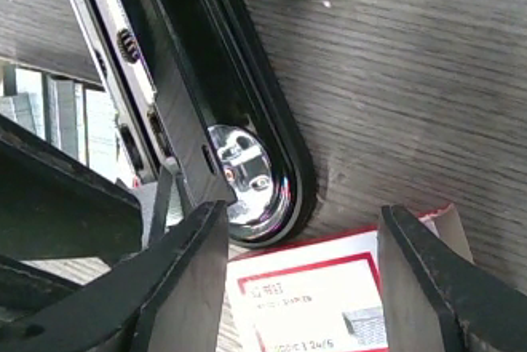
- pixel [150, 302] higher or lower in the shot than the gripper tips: lower
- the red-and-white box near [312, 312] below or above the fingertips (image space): below
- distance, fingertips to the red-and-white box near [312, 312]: 2.9cm
